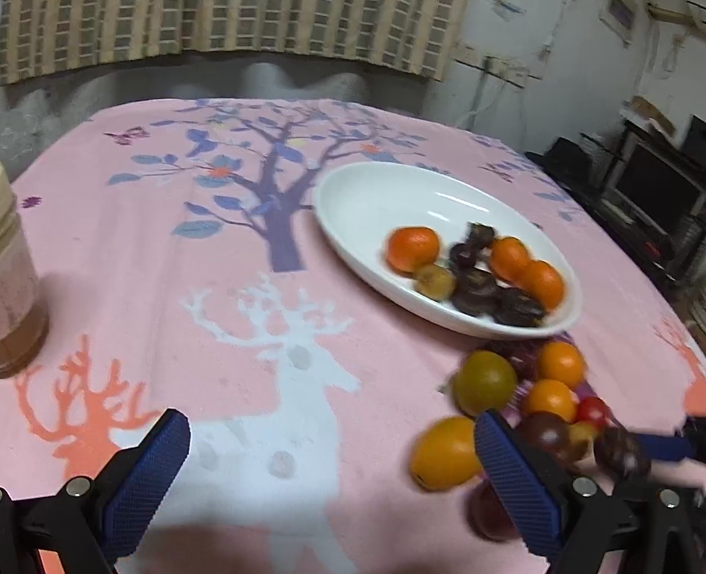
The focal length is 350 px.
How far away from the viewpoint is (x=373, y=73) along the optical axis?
1002 mm

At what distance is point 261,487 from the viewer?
0.136 meters

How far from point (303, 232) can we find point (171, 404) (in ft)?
0.585

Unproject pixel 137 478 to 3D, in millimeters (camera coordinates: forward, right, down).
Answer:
(65, -53, 46)

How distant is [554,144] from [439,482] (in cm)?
140.7

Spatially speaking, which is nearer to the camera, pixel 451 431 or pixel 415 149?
pixel 451 431

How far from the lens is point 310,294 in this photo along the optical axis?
23.8cm

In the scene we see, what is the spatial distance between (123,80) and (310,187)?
93.0cm

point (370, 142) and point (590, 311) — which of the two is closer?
point (590, 311)

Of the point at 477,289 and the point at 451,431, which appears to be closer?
the point at 451,431

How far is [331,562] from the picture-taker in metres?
0.116

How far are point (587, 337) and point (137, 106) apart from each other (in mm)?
742

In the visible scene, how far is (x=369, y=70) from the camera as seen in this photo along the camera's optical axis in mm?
990

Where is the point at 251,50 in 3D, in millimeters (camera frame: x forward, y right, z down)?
(848, -286, -716)

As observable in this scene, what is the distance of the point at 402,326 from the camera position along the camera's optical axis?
0.232 meters

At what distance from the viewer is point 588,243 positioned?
43.9cm

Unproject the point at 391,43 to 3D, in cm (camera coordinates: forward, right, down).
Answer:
(81.1, 11.8, -68.6)

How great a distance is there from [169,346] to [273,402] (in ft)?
0.226

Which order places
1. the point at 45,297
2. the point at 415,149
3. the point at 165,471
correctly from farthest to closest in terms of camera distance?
the point at 415,149, the point at 45,297, the point at 165,471

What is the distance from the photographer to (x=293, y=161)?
1.313 feet

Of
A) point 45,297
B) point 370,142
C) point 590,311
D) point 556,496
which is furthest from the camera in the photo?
point 370,142

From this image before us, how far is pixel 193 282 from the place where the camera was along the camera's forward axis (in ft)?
0.726

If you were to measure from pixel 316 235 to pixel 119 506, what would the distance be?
0.253m
